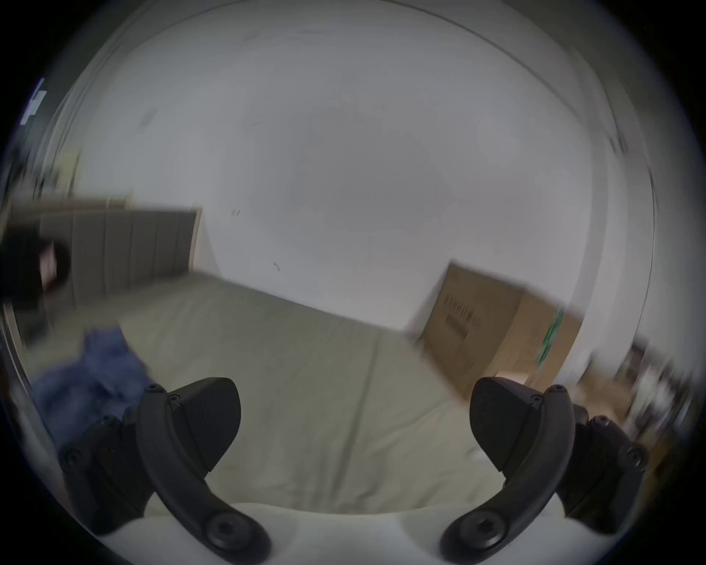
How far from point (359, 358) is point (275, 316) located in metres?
0.42

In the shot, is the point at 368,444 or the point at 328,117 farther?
the point at 328,117

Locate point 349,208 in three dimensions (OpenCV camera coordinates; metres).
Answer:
(-0.017, -0.380, 1.018)

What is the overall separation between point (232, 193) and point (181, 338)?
2.725 ft

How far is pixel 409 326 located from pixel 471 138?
1187 mm

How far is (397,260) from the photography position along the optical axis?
3.564ft

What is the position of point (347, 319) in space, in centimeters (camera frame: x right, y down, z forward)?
(-2.8, 19.2, 108.7)

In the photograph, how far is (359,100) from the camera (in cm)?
86.1

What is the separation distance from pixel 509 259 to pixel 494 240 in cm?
17.4

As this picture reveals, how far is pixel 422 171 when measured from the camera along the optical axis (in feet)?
3.18

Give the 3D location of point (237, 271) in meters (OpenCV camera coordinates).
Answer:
(-0.665, -0.067, 1.085)

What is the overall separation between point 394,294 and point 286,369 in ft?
2.37

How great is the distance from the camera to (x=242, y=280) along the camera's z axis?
109.7 centimetres

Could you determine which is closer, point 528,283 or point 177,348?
point 177,348

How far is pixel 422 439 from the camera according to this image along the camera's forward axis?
0.42 m

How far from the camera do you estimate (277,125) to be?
0.89 meters

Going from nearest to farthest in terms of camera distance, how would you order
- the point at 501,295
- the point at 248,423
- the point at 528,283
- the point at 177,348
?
the point at 248,423, the point at 177,348, the point at 501,295, the point at 528,283

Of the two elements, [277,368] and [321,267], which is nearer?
[277,368]

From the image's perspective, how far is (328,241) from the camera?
1057 mm

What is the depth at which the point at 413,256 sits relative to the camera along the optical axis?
1.08 metres

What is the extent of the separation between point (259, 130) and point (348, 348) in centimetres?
122.9

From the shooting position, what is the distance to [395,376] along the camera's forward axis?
0.69 metres

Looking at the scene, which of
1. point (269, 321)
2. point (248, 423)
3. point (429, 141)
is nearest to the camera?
point (248, 423)
